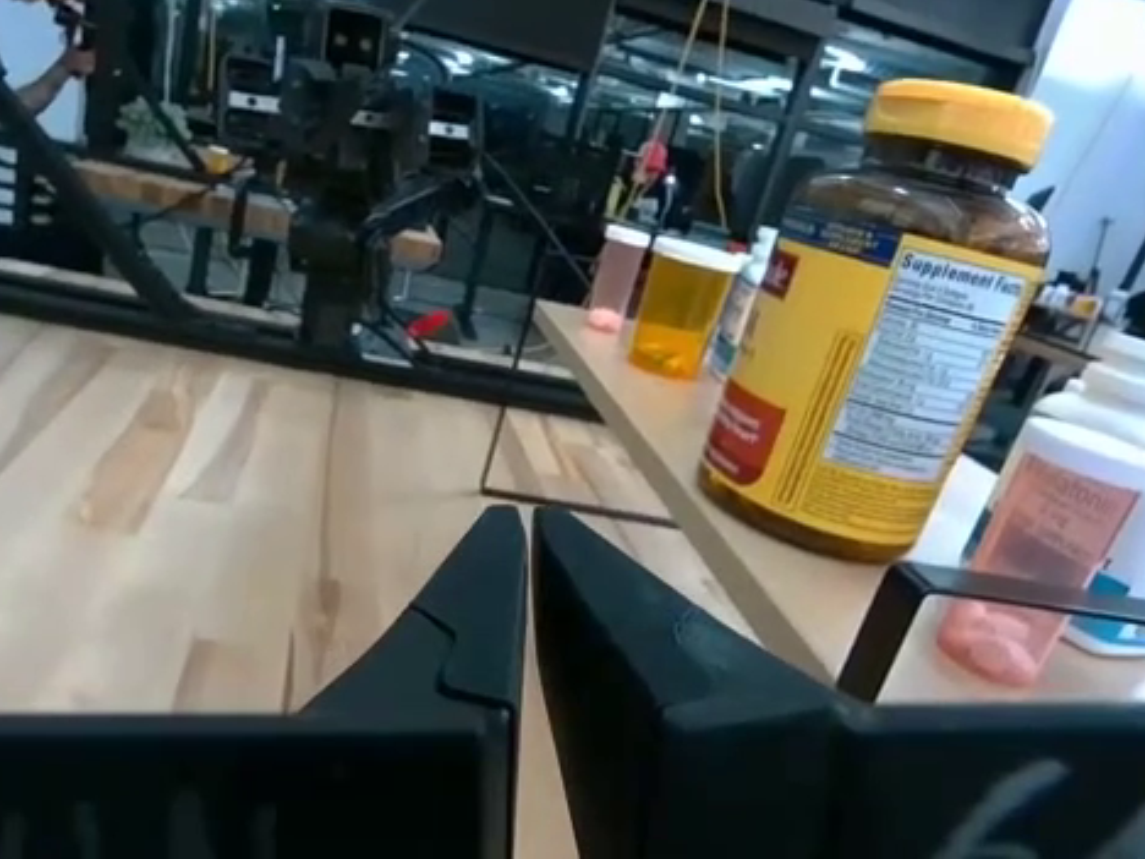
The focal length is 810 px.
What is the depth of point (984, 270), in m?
0.211
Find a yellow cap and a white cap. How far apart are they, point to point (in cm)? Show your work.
Yellow cap: at (987, 121), depth ≈ 21.0 cm
White cap: at (1067, 444), depth ≈ 18.4 cm
Offset across the image ≈ 8.5 cm
Depth offset = 21.0 - 18.4 = 2.6 cm
Straight-line distance = √(offset across the image² + depth offset²) = √(8.5² + 2.6²) = 8.9 cm
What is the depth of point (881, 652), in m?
0.160
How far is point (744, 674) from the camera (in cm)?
6.4
